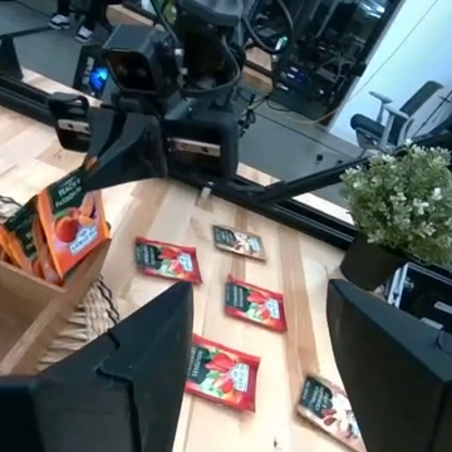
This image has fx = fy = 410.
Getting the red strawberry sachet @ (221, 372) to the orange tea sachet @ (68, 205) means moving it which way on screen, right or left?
left

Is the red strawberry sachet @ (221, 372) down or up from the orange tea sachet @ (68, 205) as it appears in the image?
down

